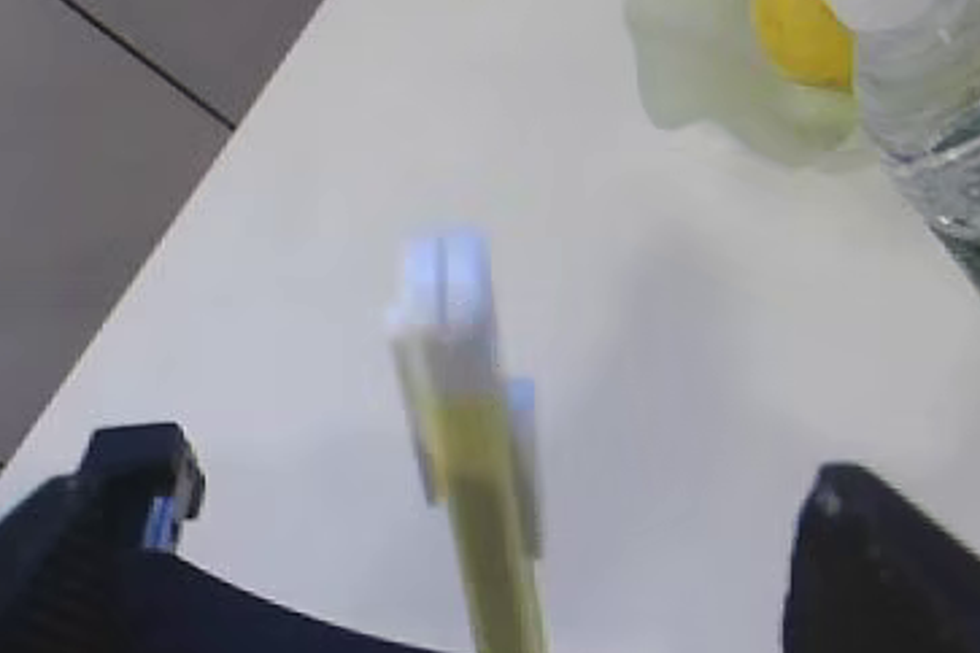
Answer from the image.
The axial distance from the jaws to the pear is 0.403 meters.
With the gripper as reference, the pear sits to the right.
